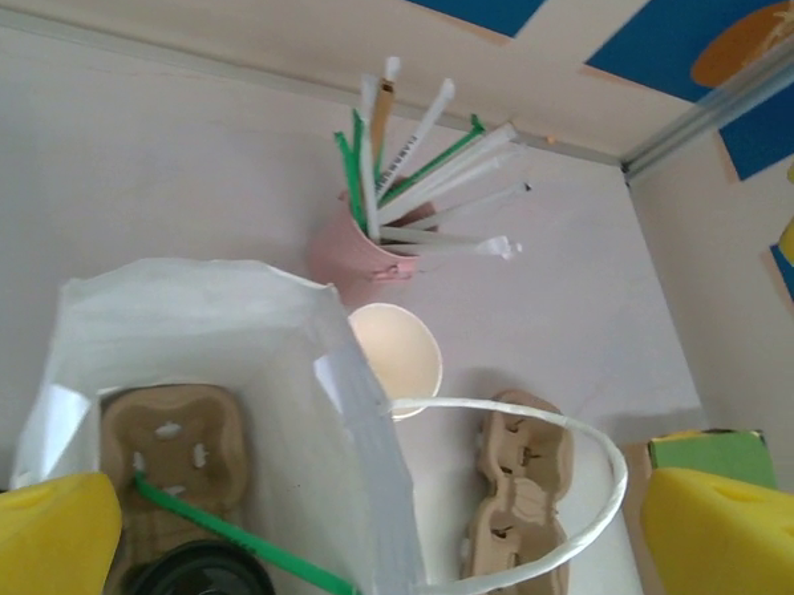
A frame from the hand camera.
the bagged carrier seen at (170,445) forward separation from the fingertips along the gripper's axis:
26.3 centimeters
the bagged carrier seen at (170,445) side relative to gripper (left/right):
left
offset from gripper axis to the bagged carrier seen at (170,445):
left 16.7 centimeters; down 21.8 centimeters
